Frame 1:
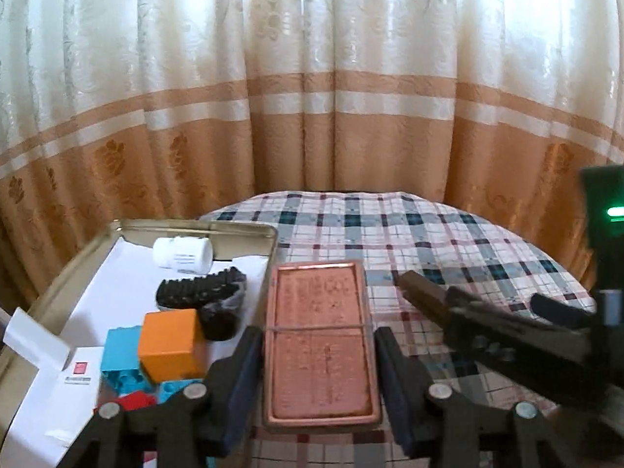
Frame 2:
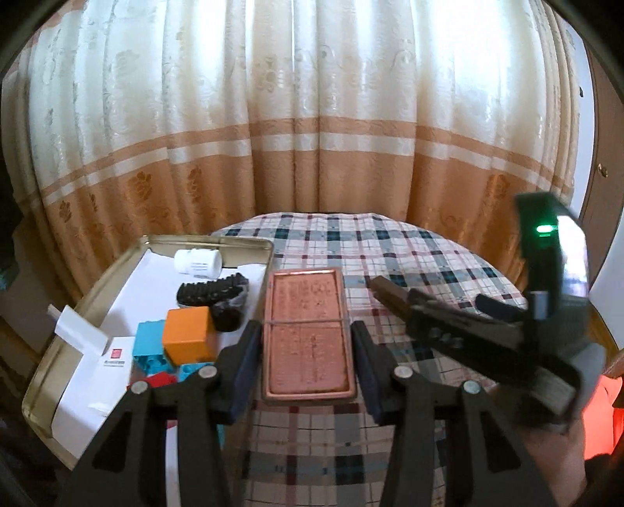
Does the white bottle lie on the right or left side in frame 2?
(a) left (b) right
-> a
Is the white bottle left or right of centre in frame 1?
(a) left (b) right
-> a
